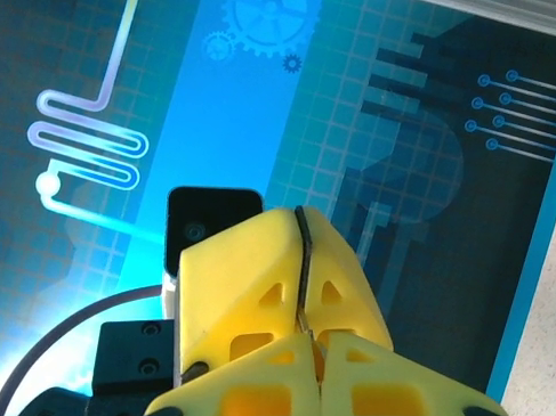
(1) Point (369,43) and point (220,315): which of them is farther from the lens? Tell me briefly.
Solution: point (369,43)
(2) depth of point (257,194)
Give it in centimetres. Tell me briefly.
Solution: Approximately 20.5 centimetres.
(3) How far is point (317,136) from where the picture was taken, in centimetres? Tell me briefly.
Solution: Somewhere near 70.0 centimetres.
